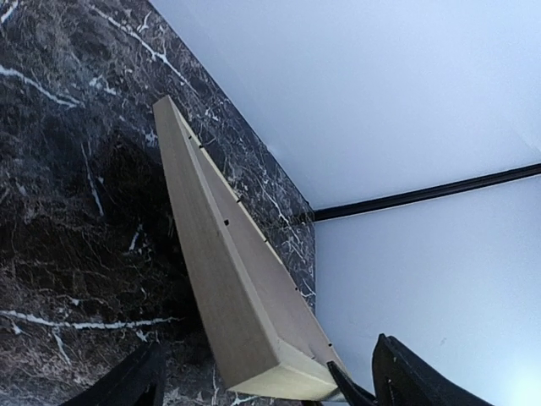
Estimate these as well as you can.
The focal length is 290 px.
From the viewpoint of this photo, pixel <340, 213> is 1.052 metres away.
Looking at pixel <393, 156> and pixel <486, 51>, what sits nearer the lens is pixel <486, 51>.
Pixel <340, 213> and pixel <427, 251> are 0.351 metres apart.
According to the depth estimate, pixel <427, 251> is 0.843 metres from the camera.
